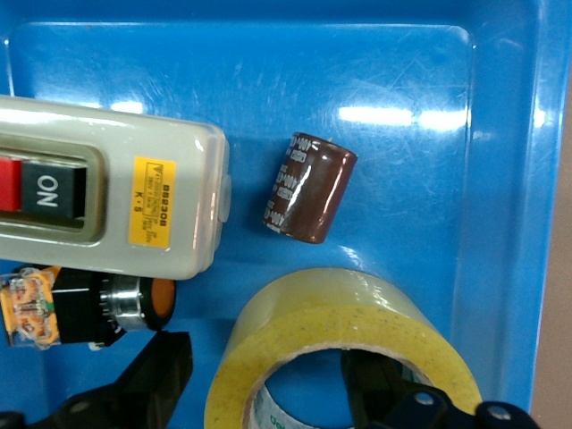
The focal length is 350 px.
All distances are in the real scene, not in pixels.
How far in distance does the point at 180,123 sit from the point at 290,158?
4.8 centimetres

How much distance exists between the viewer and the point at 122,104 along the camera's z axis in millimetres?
160

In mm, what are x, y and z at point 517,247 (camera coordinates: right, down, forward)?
(98, 12, 148)

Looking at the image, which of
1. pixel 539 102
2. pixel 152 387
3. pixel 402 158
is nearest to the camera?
pixel 152 387

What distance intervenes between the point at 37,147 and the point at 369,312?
0.124 metres

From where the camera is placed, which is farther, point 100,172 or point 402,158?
point 402,158

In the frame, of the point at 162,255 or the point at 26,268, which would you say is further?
the point at 26,268

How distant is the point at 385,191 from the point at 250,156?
67mm

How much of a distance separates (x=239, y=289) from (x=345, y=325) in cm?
7.2

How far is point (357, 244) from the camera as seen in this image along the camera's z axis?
6.80 inches

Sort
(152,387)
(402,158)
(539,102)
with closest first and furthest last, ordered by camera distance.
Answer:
(152,387)
(539,102)
(402,158)

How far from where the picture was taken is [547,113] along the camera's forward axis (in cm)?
13.7

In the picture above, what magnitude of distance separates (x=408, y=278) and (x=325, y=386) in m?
0.073

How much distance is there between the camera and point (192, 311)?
0.583 feet

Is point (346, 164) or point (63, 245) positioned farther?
point (346, 164)

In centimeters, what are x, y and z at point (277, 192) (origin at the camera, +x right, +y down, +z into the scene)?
(-0.5, -1.1, 14.8)

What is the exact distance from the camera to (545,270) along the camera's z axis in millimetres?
147

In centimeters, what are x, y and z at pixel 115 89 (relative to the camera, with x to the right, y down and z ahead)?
(-8.0, -5.9, 15.9)

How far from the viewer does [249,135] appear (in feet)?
0.535

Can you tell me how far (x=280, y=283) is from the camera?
16.4cm

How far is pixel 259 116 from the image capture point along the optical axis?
162mm

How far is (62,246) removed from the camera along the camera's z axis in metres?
0.119

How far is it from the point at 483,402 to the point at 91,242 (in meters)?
0.130
